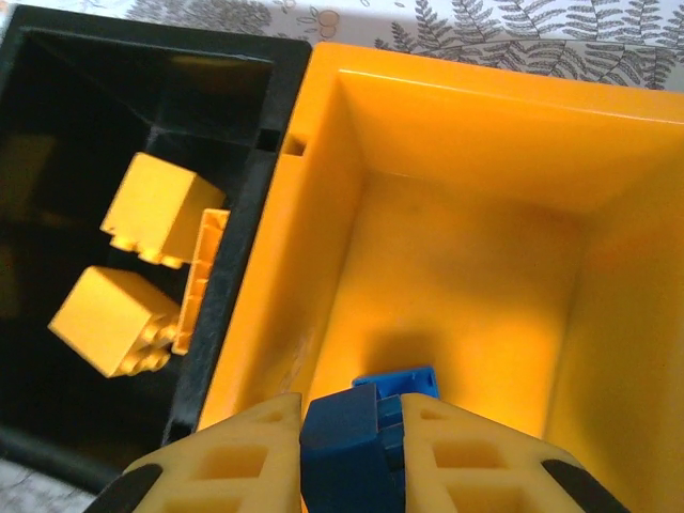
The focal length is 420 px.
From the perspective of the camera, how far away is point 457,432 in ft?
0.24

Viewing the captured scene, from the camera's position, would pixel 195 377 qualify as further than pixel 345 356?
No

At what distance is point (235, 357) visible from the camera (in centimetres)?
11.6

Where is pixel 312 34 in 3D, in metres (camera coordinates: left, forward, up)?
(0.017, 0.219, 0.117)

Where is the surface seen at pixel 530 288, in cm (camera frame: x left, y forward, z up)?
(-7.9, 17.6, -1.4)

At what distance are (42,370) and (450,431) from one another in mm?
201

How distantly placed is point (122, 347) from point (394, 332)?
0.378 ft

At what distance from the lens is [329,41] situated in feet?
0.71

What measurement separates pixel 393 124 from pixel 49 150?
14.2cm

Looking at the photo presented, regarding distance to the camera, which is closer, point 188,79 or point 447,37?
point 188,79

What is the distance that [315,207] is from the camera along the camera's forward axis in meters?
0.14

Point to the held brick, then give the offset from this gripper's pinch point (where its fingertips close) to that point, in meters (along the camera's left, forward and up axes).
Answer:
(342,438), offset (0.002, -0.020, 0.003)

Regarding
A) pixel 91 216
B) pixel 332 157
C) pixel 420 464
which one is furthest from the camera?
pixel 91 216

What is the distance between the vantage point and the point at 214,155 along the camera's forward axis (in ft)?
0.70

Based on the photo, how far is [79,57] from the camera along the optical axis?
0.16 metres

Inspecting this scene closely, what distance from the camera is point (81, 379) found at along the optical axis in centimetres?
20.8

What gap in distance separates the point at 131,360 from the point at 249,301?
92 mm

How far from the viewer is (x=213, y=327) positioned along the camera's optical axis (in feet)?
0.39
